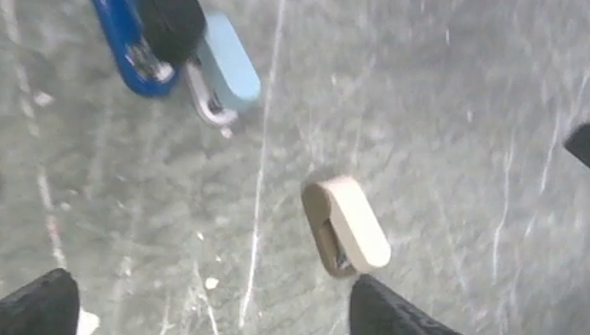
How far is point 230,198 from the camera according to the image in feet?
1.252

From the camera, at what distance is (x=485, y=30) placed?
549mm

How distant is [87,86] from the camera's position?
1.133 feet

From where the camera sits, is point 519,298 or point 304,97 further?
point 519,298

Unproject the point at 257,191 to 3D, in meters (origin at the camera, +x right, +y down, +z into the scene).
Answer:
(-0.025, 0.016, 0.393)

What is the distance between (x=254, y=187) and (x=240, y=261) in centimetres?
4.9

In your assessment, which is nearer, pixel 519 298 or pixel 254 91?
pixel 254 91

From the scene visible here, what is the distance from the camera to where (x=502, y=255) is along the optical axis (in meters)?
0.507

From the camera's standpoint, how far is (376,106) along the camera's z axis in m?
0.464

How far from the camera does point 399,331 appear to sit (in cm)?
10.4

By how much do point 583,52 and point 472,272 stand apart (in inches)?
10.84

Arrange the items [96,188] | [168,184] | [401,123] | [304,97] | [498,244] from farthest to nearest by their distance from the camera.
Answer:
1. [498,244]
2. [401,123]
3. [304,97]
4. [168,184]
5. [96,188]

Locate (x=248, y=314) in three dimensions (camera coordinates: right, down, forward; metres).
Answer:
(-0.029, 0.090, 0.372)

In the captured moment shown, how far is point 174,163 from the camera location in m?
0.365

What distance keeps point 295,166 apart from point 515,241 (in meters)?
0.217

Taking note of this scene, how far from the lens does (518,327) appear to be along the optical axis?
0.500 metres

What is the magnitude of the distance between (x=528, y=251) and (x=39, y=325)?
47.9cm

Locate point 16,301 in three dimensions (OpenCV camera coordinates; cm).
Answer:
(-5.3, 2.5, 11.0)

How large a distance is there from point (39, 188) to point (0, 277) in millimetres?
51

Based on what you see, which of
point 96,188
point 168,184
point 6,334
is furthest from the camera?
point 168,184

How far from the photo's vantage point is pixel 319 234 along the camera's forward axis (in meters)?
0.406

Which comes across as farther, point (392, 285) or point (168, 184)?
point (392, 285)

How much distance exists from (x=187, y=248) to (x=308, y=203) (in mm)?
90
